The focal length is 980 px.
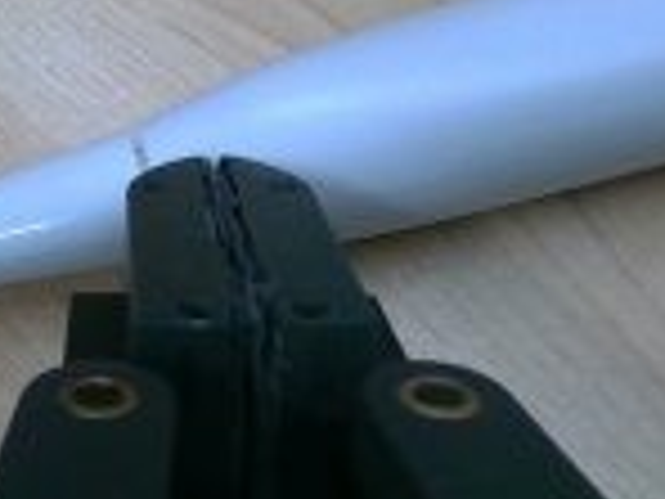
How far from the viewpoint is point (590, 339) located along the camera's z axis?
124 millimetres

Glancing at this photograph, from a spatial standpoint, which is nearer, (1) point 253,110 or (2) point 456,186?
(1) point 253,110

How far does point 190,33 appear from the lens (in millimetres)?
135

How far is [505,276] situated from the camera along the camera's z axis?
0.413 feet

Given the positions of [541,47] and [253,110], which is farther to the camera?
[541,47]

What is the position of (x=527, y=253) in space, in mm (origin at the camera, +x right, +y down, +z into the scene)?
(23, 0, 127)

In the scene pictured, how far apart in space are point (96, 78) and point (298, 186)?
0.051m

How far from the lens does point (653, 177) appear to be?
0.431 ft

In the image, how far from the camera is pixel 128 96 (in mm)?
131

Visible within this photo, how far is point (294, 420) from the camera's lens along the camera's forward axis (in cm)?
7.6

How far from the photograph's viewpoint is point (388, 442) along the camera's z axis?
69 millimetres

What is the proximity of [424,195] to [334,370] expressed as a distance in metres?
0.045

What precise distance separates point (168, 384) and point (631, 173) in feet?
0.260

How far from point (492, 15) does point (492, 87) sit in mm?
10

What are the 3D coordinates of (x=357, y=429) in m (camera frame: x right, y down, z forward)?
(0.001, 0.013, 0.074)

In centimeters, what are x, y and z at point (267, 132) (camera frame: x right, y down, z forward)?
(-0.7, -1.1, 9.6)

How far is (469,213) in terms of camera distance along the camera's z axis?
0.126 meters

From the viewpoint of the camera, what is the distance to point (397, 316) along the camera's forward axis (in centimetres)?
12.3

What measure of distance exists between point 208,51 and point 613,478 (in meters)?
0.072

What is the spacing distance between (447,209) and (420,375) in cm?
4.9
